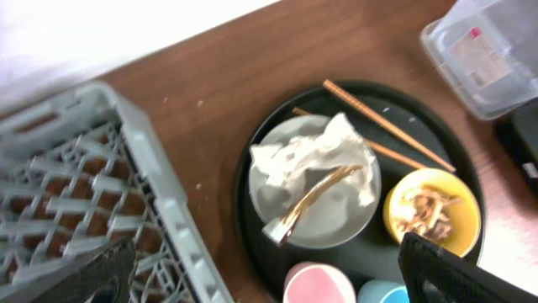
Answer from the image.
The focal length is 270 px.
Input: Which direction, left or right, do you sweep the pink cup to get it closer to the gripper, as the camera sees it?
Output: left
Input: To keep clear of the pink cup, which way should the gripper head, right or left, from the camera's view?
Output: left
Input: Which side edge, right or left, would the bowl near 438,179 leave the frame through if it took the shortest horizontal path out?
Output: right
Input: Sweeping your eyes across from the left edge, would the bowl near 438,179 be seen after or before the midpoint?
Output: after
